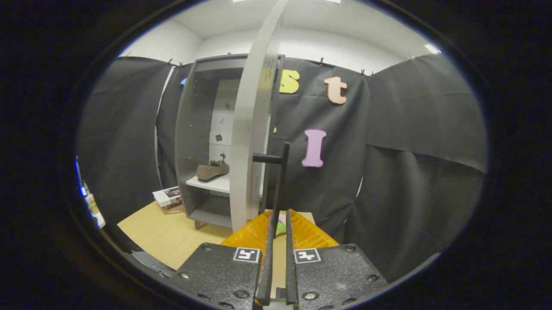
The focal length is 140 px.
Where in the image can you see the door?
(252, 129)

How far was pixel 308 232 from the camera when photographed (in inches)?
3.52

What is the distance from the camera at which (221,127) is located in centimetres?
30.3

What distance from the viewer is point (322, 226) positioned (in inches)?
18.93

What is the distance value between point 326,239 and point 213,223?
27.9cm

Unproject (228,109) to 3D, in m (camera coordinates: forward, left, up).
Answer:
(0.294, 0.121, 0.129)

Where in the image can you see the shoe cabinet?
(202, 129)

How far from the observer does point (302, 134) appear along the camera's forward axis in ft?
1.459

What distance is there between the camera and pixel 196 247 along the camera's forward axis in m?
0.213

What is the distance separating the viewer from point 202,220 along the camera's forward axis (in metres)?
0.251

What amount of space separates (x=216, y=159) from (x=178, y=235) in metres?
0.274

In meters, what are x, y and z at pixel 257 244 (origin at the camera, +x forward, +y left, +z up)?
(0.074, 0.015, -0.068)

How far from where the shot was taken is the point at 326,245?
68mm

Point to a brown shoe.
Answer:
(212, 170)

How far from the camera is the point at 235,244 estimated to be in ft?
0.236
